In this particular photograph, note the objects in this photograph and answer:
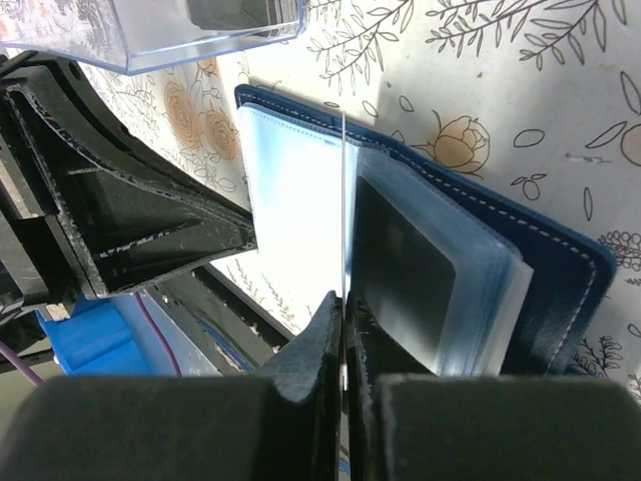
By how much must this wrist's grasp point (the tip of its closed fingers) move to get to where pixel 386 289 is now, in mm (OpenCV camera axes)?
(14, -3, -1)

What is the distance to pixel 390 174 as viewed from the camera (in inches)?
5.53

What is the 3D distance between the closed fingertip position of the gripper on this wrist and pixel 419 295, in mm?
28

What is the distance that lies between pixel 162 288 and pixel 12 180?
0.31m

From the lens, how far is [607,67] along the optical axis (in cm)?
8.8

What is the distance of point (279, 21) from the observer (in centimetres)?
14.7

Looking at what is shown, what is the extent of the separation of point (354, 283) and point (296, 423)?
0.386 feet

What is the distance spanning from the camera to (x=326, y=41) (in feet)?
0.48

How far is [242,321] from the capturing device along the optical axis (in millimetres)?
327

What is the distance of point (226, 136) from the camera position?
227mm

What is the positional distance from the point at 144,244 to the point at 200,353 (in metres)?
0.28

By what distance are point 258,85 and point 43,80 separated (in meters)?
0.08

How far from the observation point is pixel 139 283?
21.6cm

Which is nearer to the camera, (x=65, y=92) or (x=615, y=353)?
(x=615, y=353)

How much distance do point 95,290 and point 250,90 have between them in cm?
11.7

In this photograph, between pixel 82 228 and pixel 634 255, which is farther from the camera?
pixel 82 228

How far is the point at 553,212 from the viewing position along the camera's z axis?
11.0 centimetres

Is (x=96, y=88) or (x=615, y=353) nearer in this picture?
(x=615, y=353)

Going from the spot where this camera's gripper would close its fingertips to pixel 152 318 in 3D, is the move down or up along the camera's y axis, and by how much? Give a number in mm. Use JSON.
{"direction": "down", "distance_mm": 82}

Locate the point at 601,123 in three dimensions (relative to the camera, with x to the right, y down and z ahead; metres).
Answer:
(0.063, -0.026, 0.093)

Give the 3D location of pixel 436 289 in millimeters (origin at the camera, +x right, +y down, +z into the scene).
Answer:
(34, 14, 124)

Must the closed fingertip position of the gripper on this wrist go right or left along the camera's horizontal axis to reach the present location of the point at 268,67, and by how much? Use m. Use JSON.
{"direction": "left", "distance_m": 0.029}

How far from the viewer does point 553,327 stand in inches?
4.51

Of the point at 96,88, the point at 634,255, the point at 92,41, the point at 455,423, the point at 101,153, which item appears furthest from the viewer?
the point at 96,88

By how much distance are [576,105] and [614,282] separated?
46 millimetres

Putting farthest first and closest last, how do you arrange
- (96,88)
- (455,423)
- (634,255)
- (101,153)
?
(96,88), (101,153), (634,255), (455,423)

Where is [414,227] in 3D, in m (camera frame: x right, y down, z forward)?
(0.028, -0.004, 0.130)
